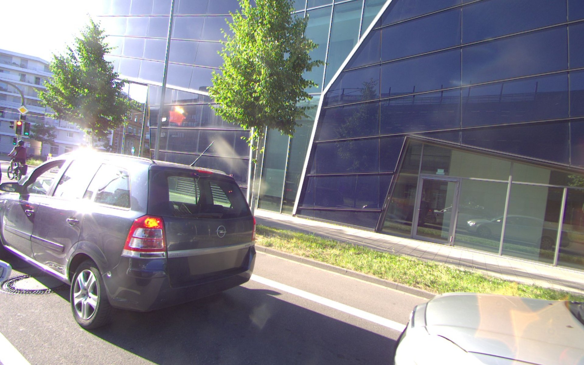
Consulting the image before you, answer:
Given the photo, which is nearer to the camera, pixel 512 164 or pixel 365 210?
pixel 512 164

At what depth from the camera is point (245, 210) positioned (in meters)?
3.64

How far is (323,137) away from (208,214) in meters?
10.1

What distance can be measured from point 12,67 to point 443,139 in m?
90.1

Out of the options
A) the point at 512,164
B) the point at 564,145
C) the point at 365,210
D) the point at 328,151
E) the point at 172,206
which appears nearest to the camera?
the point at 172,206

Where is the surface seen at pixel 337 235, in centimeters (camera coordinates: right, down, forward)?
(141, 140, 968)

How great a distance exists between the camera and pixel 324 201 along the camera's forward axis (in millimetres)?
12427

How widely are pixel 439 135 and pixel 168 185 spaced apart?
9.81 m

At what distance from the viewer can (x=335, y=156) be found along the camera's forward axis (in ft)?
40.1

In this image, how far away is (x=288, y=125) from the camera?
26.1 feet

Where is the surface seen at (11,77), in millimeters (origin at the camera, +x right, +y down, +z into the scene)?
(-61372, -23700, 65361)

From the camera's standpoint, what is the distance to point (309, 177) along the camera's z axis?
1284cm

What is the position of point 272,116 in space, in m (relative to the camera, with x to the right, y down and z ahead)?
(-0.52, -1.80, 7.57)

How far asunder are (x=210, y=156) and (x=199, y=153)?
902 millimetres

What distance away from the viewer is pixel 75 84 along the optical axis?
41.8 feet

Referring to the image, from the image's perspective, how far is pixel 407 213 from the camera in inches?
756

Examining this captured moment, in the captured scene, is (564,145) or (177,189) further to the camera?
(564,145)

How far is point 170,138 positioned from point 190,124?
192cm

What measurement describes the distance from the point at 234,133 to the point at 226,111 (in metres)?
7.26

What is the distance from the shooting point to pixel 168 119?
1806cm

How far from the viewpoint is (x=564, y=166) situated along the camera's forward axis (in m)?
8.55

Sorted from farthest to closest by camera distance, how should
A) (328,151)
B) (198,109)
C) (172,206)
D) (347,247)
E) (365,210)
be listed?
(198,109), (328,151), (365,210), (347,247), (172,206)

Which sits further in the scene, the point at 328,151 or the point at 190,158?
the point at 190,158
